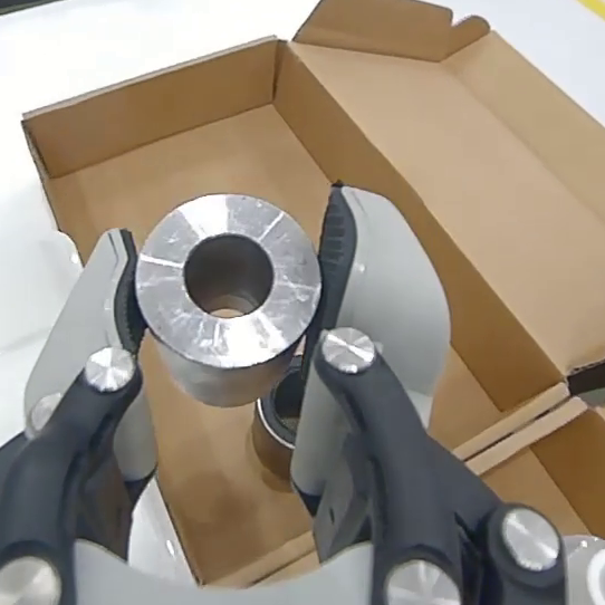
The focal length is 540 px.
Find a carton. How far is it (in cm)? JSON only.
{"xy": [176, 173], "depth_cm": 42.7}
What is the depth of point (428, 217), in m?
0.336
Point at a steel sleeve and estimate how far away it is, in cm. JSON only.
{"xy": [220, 341], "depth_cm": 10.8}
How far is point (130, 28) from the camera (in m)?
0.533
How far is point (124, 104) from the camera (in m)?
0.401
